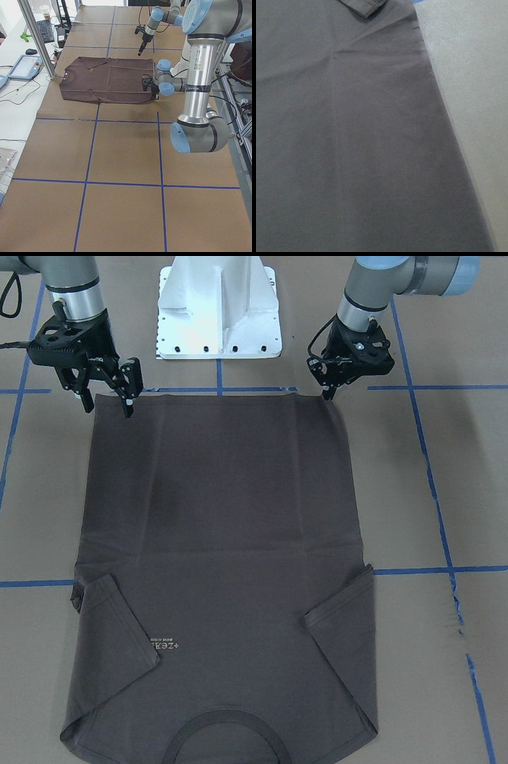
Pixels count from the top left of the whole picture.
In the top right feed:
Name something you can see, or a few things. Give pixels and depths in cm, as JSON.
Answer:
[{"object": "shirt", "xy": [328, 134], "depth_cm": 28.7}]

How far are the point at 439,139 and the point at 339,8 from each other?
214 millimetres

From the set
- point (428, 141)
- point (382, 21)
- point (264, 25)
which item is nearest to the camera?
point (428, 141)

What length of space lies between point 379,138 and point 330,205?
0.082 meters

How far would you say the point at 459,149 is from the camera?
0.832 ft

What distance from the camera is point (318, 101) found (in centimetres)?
30.2

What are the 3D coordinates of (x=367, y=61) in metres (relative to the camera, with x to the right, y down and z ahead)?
(-0.016, -0.076, 0.305)

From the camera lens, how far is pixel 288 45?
1.101 ft

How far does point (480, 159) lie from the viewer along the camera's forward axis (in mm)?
247

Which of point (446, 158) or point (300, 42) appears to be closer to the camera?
point (446, 158)

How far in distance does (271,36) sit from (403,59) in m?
0.177

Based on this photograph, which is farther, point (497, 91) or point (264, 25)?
point (264, 25)

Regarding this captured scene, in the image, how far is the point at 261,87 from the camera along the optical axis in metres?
0.324

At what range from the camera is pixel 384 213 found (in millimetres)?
249

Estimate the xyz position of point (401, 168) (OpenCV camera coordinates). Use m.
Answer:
(0.020, 0.042, 0.259)

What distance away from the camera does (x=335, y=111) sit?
0.294 m

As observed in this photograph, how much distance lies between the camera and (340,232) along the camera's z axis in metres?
0.252

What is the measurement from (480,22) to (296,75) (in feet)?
0.730
